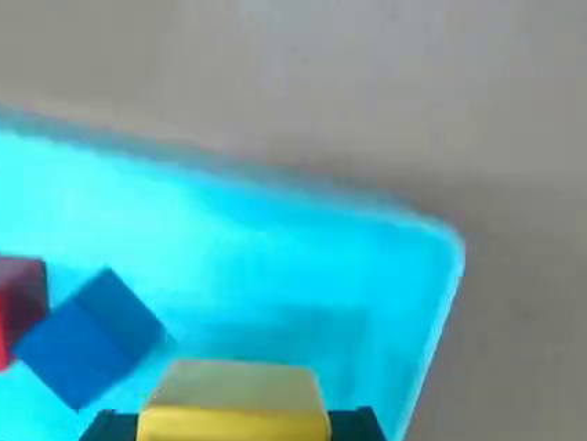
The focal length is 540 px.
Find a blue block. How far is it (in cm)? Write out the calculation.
Location: (98, 333)
Opposite edges: (45, 382), (137, 297)
Apparent size = sqrt((137 - 45)^2 + (382 - 297)^2) = 125 px
Real size: about 6.7 cm
Depth = focal length * real size / apparent size = 540 * 6.7 / 125 = 28.9 cm
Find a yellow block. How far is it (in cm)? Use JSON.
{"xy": [234, 434], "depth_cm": 12.3}
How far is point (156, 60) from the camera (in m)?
0.274
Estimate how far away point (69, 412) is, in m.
0.347
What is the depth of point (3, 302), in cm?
27.2
